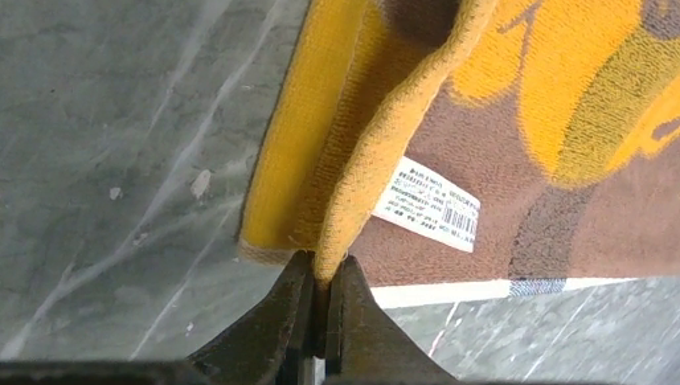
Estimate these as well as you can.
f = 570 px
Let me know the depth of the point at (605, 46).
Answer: About 196 mm
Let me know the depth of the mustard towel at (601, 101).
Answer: About 210 mm
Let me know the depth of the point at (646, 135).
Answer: About 246 mm
